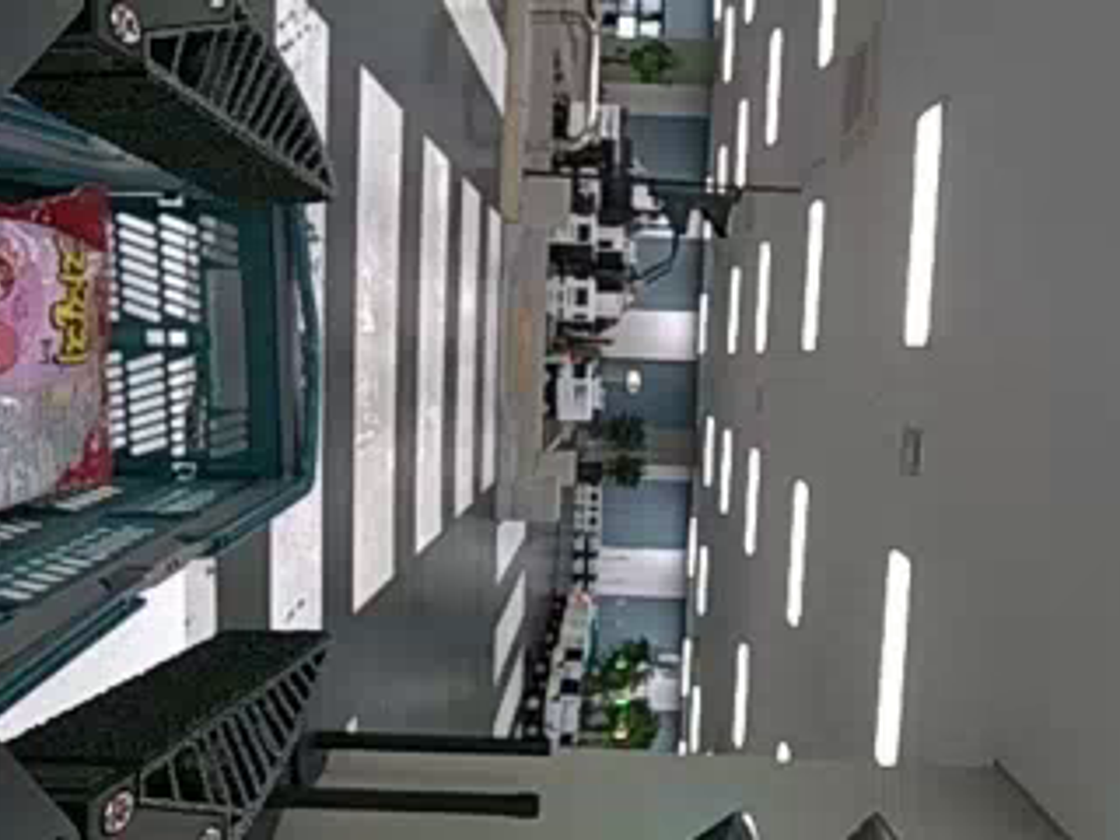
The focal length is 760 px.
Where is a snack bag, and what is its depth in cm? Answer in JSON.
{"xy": [47, 236], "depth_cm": 39.5}
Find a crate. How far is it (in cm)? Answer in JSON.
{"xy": [215, 341], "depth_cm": 48.1}
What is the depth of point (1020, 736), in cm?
292.2
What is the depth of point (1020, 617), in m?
2.961
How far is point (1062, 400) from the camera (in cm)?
274.4
